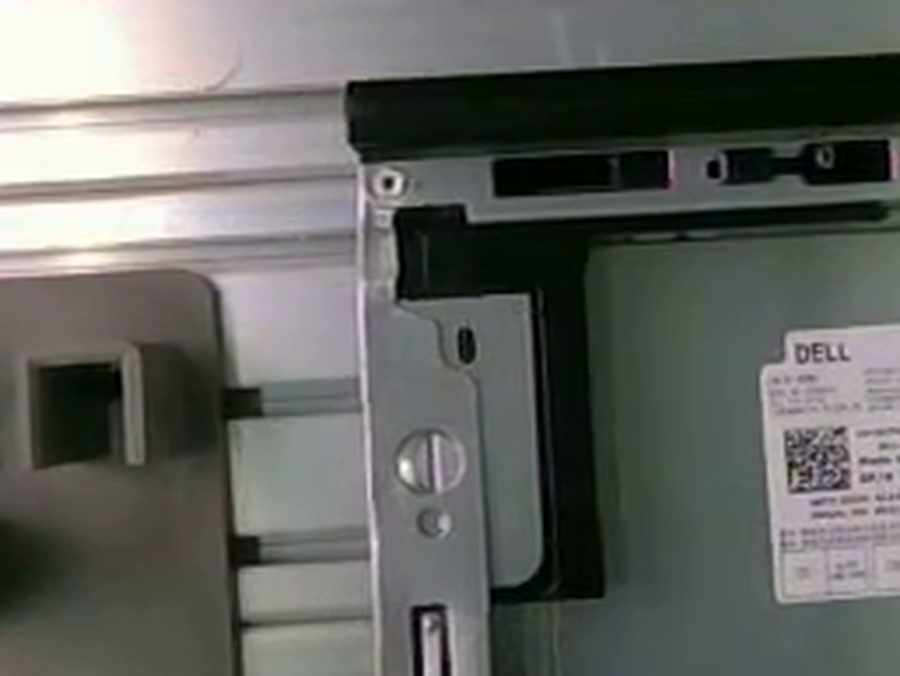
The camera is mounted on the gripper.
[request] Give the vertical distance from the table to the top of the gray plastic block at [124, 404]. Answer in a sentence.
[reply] It reaches 2 in.
